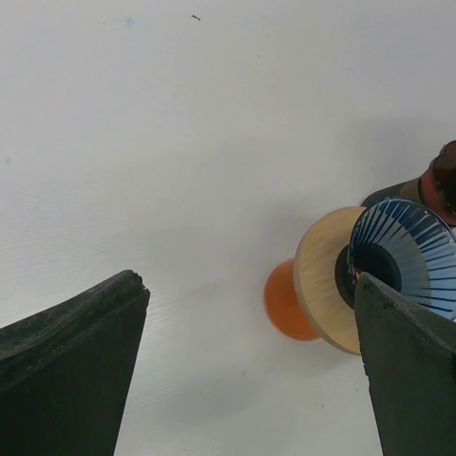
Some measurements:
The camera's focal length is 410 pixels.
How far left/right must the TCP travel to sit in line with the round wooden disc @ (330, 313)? Estimate: 0.055 meters to the right.
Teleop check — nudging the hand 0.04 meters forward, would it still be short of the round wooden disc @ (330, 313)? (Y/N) Y
